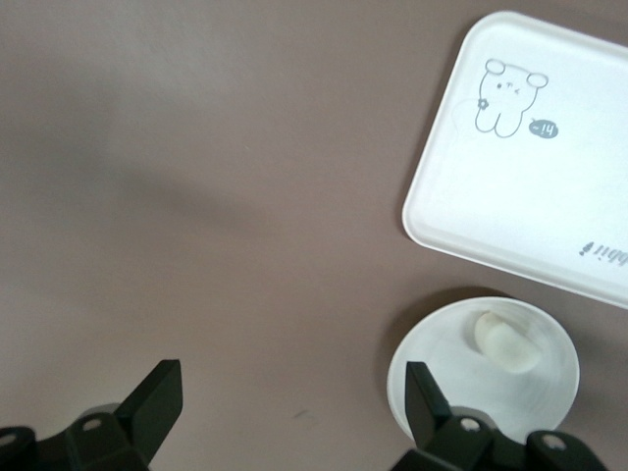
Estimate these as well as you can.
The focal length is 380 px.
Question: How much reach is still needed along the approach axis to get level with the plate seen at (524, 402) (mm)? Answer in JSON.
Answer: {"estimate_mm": 255}

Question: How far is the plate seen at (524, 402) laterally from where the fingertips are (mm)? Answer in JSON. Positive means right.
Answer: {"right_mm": 247}

